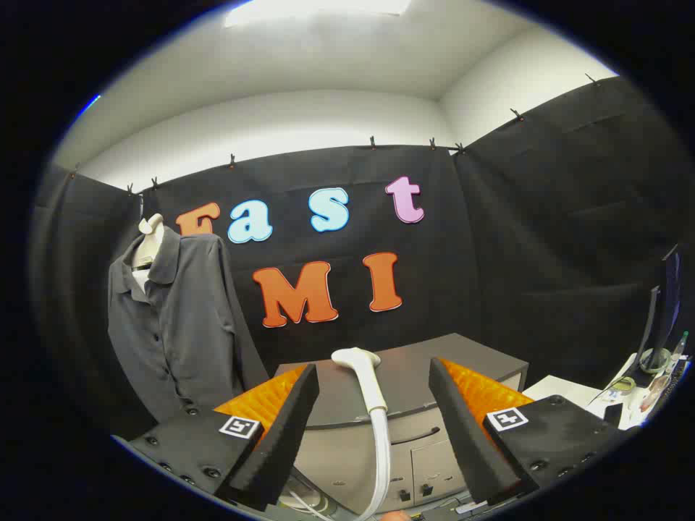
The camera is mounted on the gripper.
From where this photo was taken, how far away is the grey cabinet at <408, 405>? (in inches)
Looks like 13.6 in.
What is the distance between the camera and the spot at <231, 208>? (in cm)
115.0 cm.
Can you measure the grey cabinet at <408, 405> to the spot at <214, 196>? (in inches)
Roughly 54.3 in.
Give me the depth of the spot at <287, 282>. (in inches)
Approximately 45.2 in.
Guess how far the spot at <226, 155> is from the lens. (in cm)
About 124.1 cm from the camera.
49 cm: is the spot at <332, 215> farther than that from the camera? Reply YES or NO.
YES.
